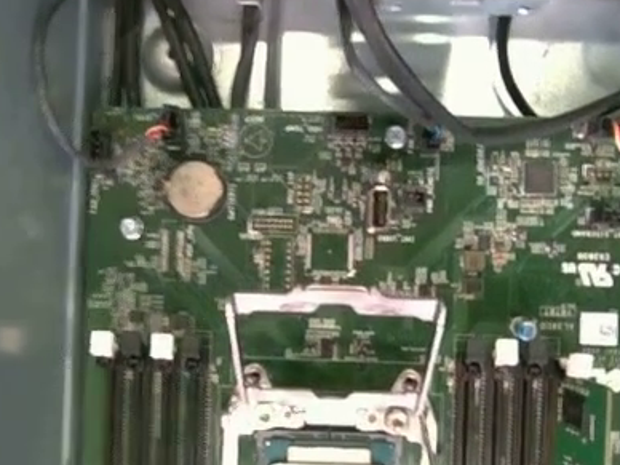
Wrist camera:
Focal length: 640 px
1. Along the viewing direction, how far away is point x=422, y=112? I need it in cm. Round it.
20
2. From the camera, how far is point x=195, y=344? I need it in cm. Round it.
21
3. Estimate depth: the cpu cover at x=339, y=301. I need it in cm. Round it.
22
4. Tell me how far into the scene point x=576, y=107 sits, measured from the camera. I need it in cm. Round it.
24
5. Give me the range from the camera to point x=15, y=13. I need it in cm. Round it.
18
